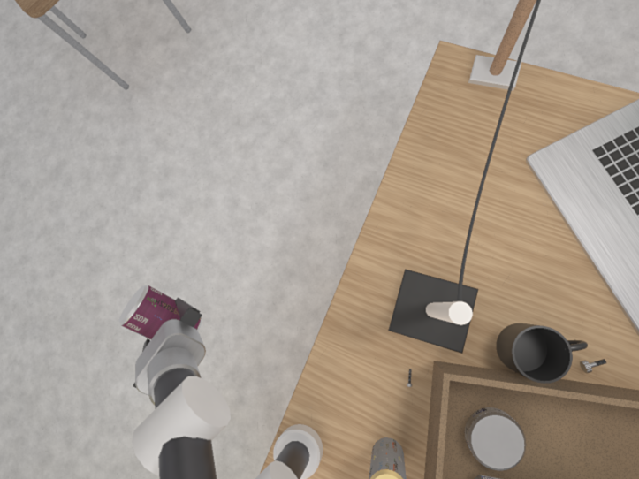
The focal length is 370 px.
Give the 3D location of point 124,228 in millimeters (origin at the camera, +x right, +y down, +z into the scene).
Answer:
(-830, -45, 1607)

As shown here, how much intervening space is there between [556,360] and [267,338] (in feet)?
3.42

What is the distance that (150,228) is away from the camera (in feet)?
5.20

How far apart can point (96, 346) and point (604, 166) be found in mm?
1759

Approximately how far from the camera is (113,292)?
156.5 centimetres

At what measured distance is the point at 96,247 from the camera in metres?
1.62

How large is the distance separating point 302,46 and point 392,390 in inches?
57.67

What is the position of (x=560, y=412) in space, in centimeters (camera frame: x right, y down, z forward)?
(38.6, 27.6, 57.7)

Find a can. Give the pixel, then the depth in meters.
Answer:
(495, 438), 0.557 meters

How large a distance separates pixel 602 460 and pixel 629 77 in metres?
1.40

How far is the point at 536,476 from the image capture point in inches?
22.35

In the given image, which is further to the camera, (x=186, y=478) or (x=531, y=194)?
(x=531, y=194)

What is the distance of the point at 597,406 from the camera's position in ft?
1.87

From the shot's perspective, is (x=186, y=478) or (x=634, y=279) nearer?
(x=186, y=478)

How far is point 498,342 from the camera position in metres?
0.61

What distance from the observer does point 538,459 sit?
57.1 cm

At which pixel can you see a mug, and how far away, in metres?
(536, 352), 0.598 metres

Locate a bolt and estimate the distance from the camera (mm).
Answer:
(589, 366), 567 mm

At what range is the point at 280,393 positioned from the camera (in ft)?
4.49
